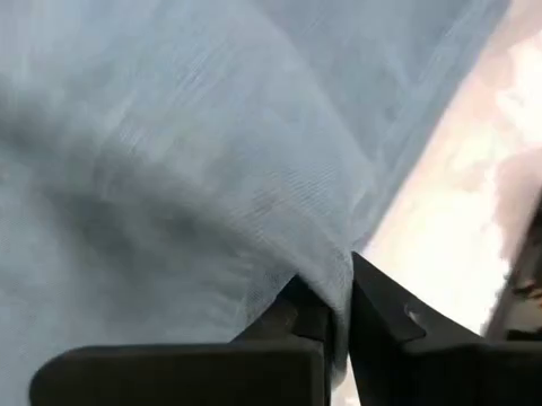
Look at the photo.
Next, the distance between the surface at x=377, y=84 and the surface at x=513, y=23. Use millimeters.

I get 206 mm.

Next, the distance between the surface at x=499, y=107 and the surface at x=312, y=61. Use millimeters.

I get 205 mm.

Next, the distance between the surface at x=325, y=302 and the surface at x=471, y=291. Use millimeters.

I get 274 mm.

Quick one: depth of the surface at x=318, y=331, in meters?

0.061 m or so.

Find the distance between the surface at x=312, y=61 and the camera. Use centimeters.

24.9 cm, roughly.

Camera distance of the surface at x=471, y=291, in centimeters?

It's roughly 29.1 cm from the lens.

